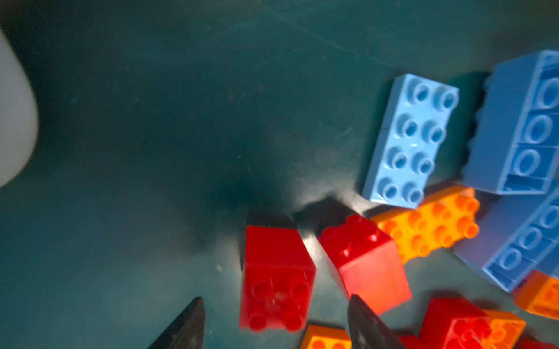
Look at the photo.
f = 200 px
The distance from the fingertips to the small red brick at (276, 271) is 1.8cm.
